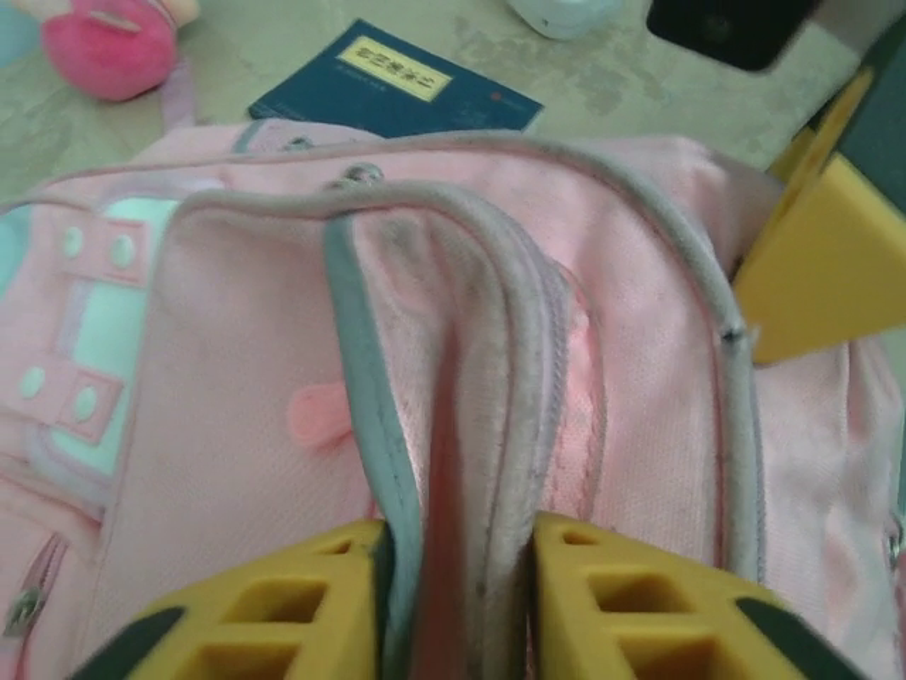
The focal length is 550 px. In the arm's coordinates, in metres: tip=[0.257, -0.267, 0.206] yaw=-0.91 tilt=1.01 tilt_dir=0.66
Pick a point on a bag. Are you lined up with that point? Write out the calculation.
Bag: at (357, 367)
Spot straight below the gripper: (452, 537)
Offset right in the image ≈ -0.016 m
Offset up in the image ≈ 0.024 m
Image right, in the arm's axes = (cos(yaw), sin(yaw)) = (cos(-0.91), sin(-0.91)) = (0.614, -0.790)
Image up, in the arm's axes = (-sin(yaw), cos(yaw)) = (0.790, 0.614)
Move = offset right · image right + offset up · image up = -0.016 · (0.614, -0.790) + 0.024 · (0.790, 0.614) = (0.009, 0.027) m
Target = tip + move = (0.257, -0.267) + (0.009, 0.027) = (0.266, -0.240) m
Distance to move = √(0.009² + 0.027²) = 0.028 m
Lined up (within 0.02 m)? 0.028 ≥ 0.02, so no
